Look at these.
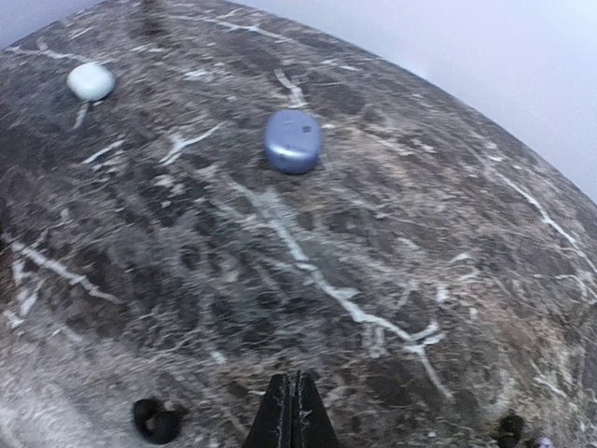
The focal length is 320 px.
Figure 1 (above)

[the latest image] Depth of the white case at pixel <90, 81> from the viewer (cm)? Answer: 26.0
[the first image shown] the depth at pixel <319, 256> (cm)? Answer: 21.5
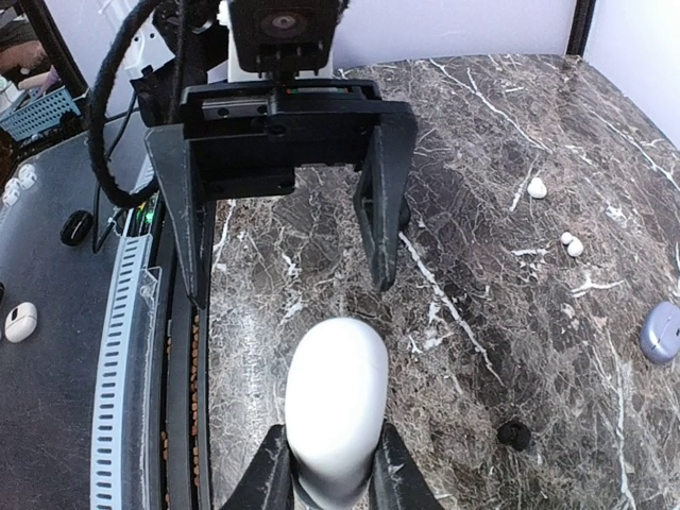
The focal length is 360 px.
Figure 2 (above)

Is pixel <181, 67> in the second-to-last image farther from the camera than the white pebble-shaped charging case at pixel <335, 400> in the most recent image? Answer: Yes
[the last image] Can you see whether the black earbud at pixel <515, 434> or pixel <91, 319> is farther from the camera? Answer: pixel <91, 319>
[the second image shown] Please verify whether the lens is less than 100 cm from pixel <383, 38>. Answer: Yes
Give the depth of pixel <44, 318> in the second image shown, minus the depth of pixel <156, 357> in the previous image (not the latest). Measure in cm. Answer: 18.8
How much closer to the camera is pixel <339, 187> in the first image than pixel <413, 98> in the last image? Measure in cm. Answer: 23.5
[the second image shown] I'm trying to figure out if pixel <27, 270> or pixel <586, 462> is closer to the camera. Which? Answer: pixel <586, 462>
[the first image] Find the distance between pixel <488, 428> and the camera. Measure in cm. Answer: 15.7
